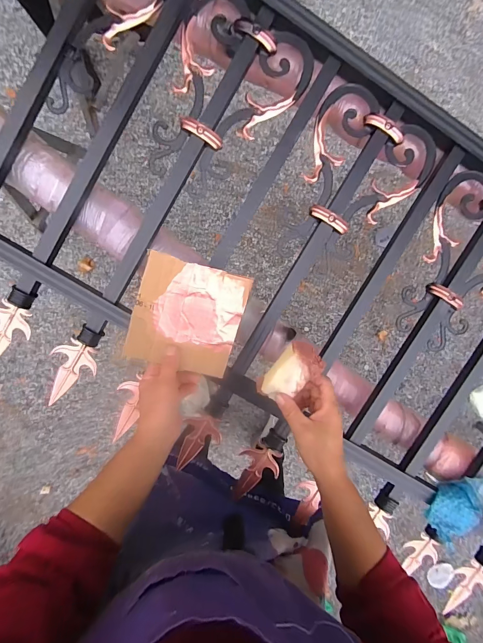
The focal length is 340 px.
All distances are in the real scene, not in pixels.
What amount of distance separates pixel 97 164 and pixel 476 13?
1488 mm

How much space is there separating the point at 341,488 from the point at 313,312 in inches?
35.90

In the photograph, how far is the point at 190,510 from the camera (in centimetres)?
59.6

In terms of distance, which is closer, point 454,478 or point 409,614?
point 409,614

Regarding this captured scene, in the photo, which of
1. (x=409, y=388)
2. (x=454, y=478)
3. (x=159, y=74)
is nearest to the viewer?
(x=454, y=478)

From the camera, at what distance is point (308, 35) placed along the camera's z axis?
1.827ft

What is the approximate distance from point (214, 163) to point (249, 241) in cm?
29.4

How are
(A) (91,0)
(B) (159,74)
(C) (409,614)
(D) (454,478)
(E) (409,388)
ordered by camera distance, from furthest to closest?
(E) (409,388)
(B) (159,74)
(D) (454,478)
(A) (91,0)
(C) (409,614)

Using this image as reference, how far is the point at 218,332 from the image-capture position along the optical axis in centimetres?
49.7

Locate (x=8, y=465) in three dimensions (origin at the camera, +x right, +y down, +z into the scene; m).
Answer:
(-0.827, 0.512, 1.195)

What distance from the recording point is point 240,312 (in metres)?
0.498

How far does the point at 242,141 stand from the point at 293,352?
104.4cm

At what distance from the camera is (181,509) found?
1.933ft

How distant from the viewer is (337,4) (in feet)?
3.836

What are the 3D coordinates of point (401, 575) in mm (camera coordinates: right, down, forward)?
(182, 289, 382)

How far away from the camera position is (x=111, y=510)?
0.380 meters

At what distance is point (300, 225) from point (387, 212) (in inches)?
12.85

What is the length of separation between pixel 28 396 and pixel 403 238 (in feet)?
4.203

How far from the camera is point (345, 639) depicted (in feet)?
0.853

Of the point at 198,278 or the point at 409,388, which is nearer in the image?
the point at 198,278

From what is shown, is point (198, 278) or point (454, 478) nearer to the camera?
point (198, 278)

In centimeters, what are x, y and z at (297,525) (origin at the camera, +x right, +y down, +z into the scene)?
(11.6, 42.0, 69.2)

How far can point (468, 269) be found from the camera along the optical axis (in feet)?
2.053
